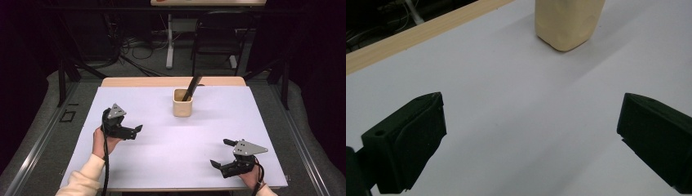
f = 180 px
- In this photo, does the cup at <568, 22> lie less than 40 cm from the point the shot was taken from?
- yep
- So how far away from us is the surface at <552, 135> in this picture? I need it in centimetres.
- 21.6 cm
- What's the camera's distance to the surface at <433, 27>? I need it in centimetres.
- 39.0 cm
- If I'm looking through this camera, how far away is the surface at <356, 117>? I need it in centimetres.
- 24.1 cm
